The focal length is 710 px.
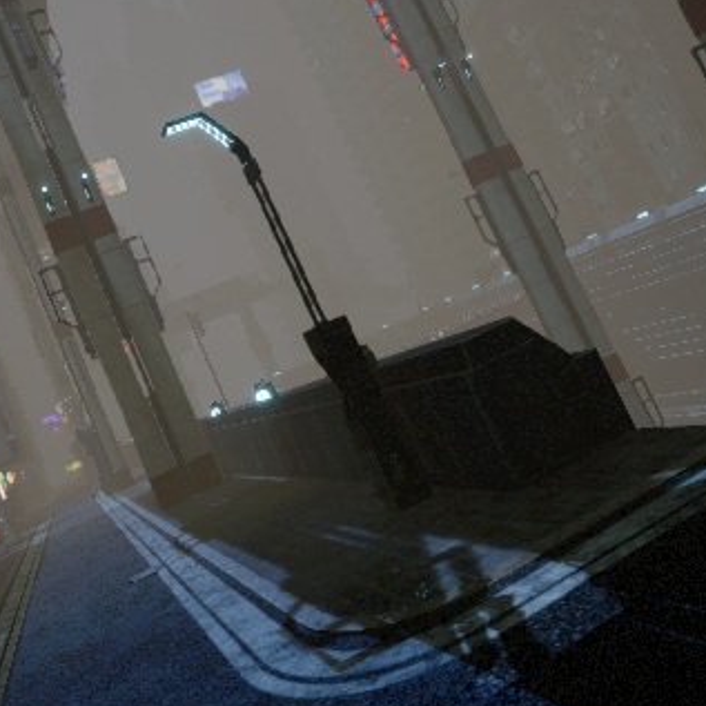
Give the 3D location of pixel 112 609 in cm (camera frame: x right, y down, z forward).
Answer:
(-419, 442, 1209)

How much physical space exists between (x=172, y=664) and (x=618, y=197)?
263 ft

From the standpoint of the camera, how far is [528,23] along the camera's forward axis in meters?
78.7

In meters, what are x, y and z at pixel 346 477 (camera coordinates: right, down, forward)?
(-0.23, 2.47, 14.73)

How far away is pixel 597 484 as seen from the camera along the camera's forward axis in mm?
8797

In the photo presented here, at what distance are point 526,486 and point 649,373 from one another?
60.7 meters

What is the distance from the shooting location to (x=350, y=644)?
23.2 feet

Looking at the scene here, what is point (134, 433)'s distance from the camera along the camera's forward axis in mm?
22155

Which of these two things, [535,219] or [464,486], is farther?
[535,219]

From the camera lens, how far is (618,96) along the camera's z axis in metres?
73.9

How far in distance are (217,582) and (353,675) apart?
5.39 m

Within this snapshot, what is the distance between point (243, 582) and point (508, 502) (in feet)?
12.8

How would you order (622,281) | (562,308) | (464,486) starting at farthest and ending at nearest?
(622,281) → (562,308) → (464,486)

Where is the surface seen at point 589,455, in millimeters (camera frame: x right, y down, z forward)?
(2935, 1282, 10033)

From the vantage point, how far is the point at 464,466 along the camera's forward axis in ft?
34.4

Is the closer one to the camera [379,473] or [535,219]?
[379,473]

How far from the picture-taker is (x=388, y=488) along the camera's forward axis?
11.1 metres

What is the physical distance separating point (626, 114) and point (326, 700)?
7733 cm

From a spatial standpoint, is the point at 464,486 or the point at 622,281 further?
the point at 622,281

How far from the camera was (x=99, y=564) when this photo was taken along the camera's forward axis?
56.4 feet

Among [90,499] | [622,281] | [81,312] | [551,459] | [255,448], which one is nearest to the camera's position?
[551,459]

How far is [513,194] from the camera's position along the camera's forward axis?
28.9 m

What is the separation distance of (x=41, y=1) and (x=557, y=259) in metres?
34.5
